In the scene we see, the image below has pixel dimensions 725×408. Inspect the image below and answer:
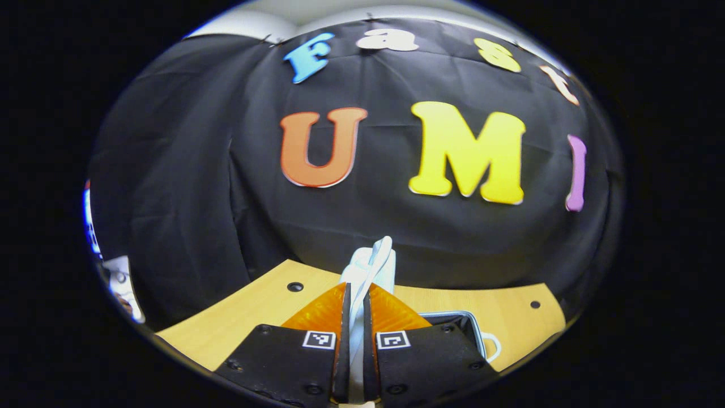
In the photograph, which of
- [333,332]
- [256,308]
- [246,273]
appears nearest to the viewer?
[333,332]

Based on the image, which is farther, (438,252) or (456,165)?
(438,252)

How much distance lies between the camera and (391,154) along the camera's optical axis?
1.498 feet

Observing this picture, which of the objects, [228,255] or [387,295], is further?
[228,255]

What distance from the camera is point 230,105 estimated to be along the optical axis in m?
0.505

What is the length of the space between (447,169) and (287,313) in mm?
584

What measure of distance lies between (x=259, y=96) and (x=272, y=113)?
0.157 meters

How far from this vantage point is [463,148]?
388 mm

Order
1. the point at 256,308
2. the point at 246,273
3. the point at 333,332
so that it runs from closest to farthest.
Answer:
the point at 333,332 → the point at 256,308 → the point at 246,273

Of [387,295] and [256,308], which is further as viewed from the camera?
[256,308]

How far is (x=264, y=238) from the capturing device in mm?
662

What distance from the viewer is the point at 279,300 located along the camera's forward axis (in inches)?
16.12

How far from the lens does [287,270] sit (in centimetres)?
56.1

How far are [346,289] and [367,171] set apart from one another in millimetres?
407

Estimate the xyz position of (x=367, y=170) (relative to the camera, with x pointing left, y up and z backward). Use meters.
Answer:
(-0.016, 0.112, -0.485)

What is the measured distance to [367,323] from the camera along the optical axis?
0.080 metres

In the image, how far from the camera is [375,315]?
0.088m

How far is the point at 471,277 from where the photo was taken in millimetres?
457

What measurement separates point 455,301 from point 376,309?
0.491m

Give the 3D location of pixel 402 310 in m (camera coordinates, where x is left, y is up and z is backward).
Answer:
(-0.025, -0.072, -0.092)

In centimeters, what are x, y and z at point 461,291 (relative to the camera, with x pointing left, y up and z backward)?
(-32.4, -31.0, -46.1)

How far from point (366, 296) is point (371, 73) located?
640 millimetres

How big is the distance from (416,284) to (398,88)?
687 mm
